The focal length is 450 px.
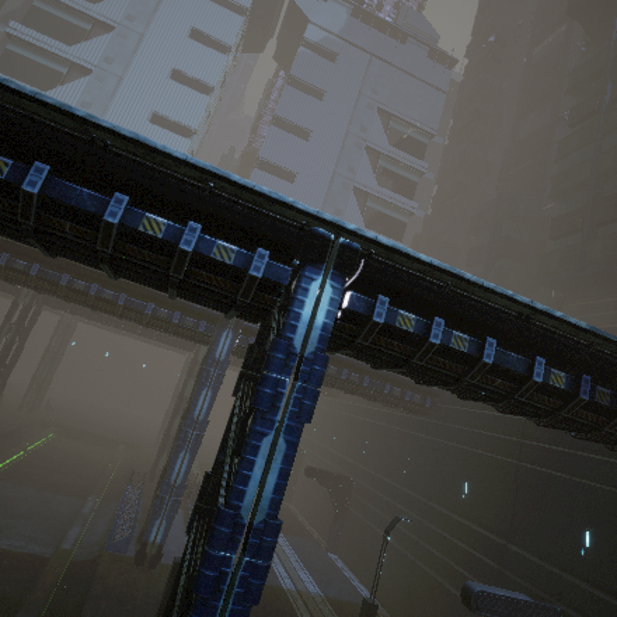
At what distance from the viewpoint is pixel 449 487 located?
2331cm

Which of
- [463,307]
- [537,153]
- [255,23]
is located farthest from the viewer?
[255,23]

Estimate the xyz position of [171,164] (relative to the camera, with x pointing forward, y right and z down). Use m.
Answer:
(8.22, -2.54, -2.71)

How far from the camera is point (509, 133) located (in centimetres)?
5713

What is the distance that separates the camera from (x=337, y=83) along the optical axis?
55.4 m

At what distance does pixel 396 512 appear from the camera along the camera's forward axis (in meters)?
26.7

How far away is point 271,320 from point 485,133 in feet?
203

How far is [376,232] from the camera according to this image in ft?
181

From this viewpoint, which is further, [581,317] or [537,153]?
[537,153]

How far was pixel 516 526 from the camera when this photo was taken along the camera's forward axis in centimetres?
1872

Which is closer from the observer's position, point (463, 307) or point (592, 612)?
point (463, 307)

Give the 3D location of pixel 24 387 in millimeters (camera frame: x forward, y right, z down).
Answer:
(63073, -38899, 10519)

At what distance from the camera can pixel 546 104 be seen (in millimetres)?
51696

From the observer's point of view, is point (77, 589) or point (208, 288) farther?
point (77, 589)

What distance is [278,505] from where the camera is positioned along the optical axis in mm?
8160

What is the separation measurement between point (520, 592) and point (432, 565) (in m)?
5.62

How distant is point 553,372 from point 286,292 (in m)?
6.31

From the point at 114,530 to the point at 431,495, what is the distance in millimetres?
15749

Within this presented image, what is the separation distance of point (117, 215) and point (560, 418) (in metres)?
10.9

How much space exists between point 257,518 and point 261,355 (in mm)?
3847

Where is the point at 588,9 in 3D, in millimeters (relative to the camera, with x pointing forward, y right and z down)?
(42254, 27912, -29964)

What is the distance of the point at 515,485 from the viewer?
19.4 m

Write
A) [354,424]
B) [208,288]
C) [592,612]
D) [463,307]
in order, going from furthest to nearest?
[354,424]
[592,612]
[463,307]
[208,288]
